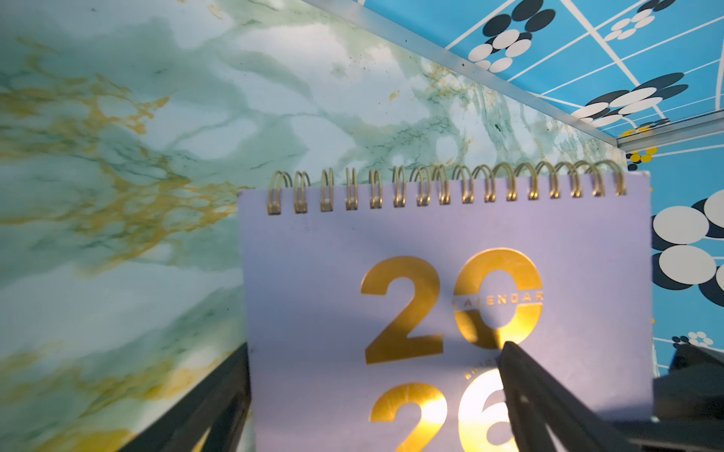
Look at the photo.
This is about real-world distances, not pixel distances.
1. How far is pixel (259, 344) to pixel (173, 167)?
Around 7.9 centimeters.
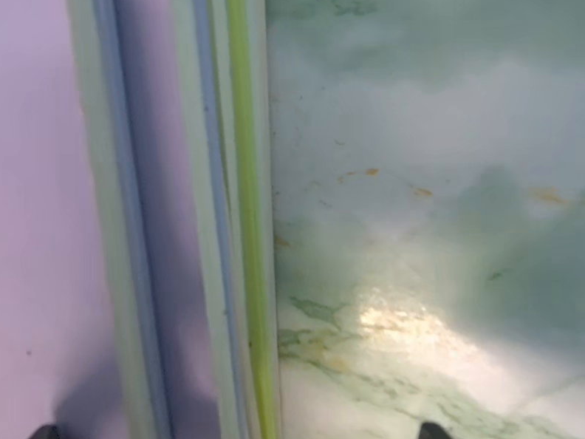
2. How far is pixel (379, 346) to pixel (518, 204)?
Around 4.7 centimeters.
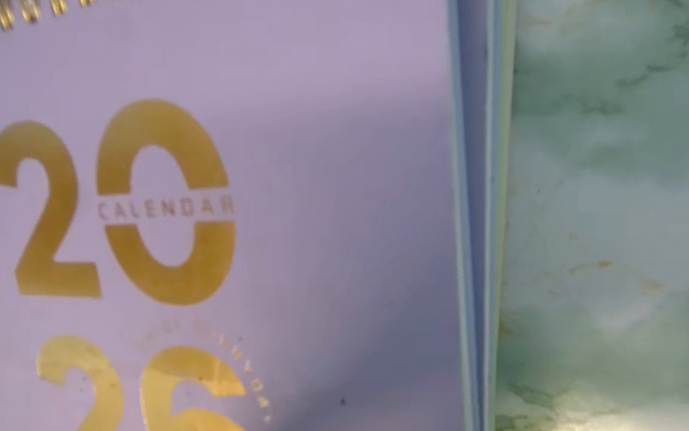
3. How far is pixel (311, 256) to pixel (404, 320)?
Around 2.0 centimeters.
